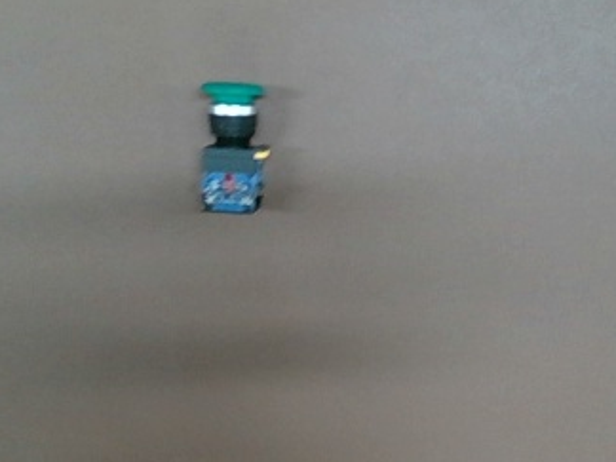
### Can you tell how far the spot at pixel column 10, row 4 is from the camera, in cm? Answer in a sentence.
Looking through the camera, the spot at pixel column 10, row 4 is about 49cm away.

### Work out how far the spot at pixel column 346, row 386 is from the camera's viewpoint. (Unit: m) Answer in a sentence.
The estimated depth of the spot at pixel column 346, row 386 from the camera is 0.50m.

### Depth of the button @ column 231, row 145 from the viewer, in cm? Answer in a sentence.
From where the picture was taken, the button @ column 231, row 145 is about 47cm away.

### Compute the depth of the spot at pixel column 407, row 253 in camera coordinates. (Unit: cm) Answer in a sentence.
From where the picture was taken, the spot at pixel column 407, row 253 is about 48cm away.

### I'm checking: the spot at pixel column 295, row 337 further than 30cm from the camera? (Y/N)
Y.

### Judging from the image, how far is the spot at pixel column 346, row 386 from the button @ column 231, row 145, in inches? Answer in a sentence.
Measured in 3D, the distance from the spot at pixel column 346, row 386 to the button @ column 231, row 145 is 7in.

